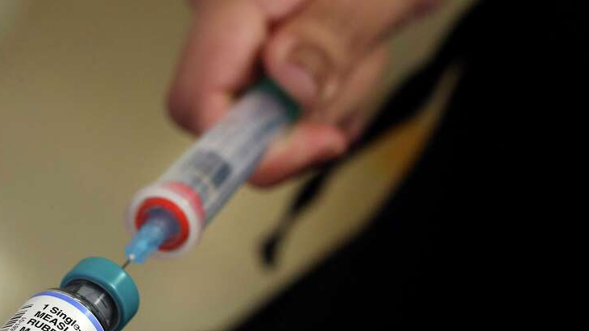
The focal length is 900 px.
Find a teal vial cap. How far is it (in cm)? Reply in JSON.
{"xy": [109, 285], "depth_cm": 16.0}
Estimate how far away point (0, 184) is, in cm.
23.8
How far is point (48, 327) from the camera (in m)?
0.147
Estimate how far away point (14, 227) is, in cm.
22.9
